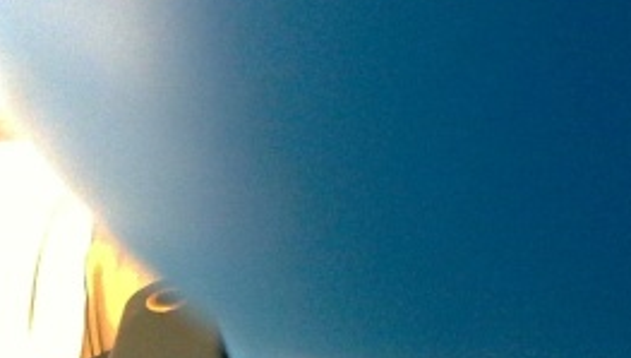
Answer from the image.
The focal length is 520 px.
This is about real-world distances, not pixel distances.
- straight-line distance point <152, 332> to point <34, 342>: 0.28 m
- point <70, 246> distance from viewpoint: 0.36 m
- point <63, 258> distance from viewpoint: 0.35 m
